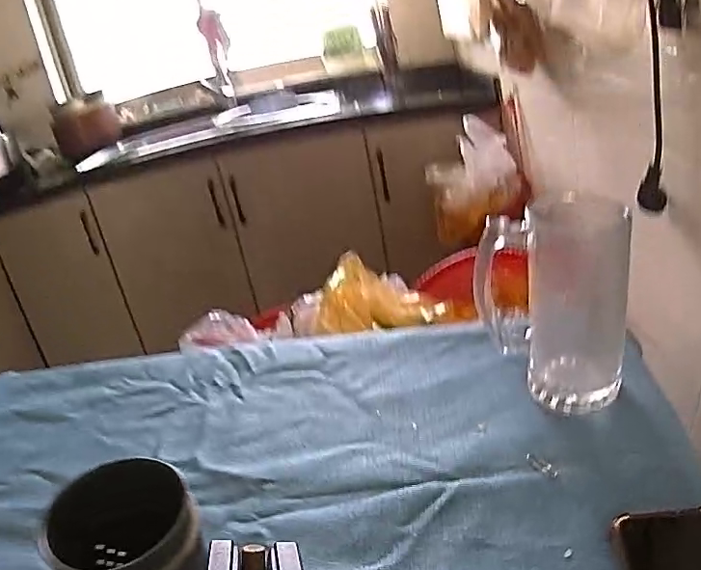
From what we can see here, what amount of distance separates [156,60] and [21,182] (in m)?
0.65

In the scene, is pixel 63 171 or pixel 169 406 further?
pixel 63 171

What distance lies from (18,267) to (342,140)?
1003mm

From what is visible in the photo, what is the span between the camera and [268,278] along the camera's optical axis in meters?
1.58

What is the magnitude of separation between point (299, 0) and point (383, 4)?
31.3cm

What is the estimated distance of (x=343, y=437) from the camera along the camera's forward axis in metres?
0.45

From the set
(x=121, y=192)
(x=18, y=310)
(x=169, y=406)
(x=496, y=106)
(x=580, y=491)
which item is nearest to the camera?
(x=580, y=491)

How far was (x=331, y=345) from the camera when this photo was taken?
0.58m

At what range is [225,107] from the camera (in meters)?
1.83

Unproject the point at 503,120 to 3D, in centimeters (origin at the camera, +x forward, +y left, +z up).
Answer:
(133.7, -36.7, 39.6)

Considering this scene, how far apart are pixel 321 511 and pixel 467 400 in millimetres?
160

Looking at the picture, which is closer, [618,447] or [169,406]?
[618,447]

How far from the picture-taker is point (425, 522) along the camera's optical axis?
1.174 feet

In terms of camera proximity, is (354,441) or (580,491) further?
(354,441)

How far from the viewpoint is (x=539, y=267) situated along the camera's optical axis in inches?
16.95

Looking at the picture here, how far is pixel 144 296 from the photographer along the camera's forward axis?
63.28 inches

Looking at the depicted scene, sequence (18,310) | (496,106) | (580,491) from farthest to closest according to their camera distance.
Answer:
(18,310) → (496,106) → (580,491)

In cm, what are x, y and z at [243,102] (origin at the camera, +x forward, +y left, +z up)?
(182.1, 31.9, 59.2)

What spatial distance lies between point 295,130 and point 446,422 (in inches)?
43.03

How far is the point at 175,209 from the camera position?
4.903 ft

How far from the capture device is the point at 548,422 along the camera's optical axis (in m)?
0.43

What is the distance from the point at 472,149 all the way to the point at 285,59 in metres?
1.00

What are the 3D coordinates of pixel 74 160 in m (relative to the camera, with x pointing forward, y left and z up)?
(1.775, 0.877, 0.442)
